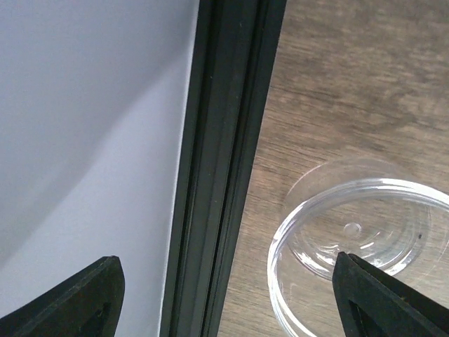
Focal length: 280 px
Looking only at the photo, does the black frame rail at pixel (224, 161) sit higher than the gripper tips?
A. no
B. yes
B
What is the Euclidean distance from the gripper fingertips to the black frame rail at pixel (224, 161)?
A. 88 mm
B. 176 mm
A
